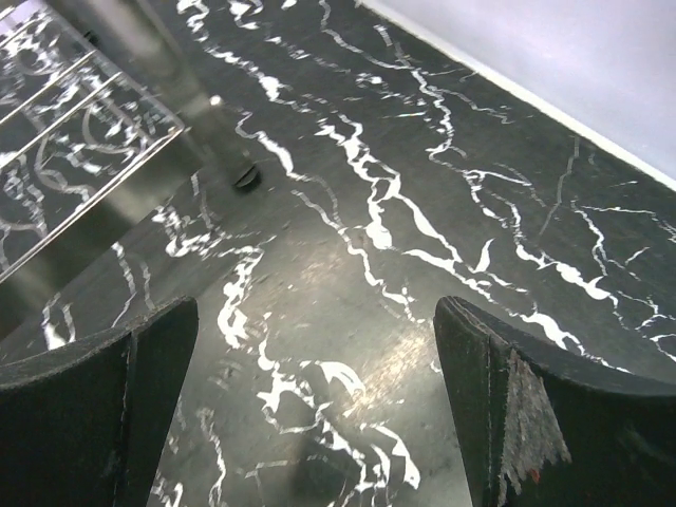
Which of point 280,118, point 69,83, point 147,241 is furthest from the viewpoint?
point 69,83

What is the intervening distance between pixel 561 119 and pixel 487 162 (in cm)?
6.0

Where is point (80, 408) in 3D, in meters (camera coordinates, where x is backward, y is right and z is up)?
(-0.079, -0.049, -0.029)

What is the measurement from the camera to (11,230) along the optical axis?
32.0 cm

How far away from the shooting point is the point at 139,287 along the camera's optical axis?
0.28 m

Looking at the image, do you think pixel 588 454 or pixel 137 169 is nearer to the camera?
pixel 588 454

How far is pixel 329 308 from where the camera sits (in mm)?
249

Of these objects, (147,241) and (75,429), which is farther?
(147,241)

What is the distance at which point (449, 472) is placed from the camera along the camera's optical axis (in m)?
0.20

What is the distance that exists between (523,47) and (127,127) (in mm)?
316

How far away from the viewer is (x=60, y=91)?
14.90 inches

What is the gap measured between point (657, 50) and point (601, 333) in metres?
0.16

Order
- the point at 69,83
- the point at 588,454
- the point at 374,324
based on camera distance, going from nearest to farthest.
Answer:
the point at 588,454 → the point at 374,324 → the point at 69,83

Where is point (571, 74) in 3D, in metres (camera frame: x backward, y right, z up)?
(-0.277, 0.157, 0.123)

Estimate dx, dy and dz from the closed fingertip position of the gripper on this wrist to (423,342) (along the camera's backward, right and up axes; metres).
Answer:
(-0.082, 0.055, -0.031)

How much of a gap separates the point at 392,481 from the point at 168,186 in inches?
7.88

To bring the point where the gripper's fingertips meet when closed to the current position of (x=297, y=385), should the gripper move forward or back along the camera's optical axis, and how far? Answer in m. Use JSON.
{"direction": "forward", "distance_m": 0.085}

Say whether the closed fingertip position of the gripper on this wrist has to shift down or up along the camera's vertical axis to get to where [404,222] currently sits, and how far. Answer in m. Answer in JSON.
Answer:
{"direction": "up", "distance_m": 0.039}

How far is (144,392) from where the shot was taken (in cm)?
10.6

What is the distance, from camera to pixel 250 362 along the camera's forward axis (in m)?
0.24

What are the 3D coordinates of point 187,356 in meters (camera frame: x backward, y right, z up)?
(-0.138, -0.050, -0.033)

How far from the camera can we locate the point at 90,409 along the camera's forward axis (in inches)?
3.22

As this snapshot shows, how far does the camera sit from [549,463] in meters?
0.07

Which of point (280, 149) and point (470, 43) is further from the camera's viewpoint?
point (470, 43)

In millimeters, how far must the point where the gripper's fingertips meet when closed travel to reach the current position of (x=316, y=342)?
98

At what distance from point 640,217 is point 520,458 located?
0.21 m

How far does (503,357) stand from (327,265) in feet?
0.57
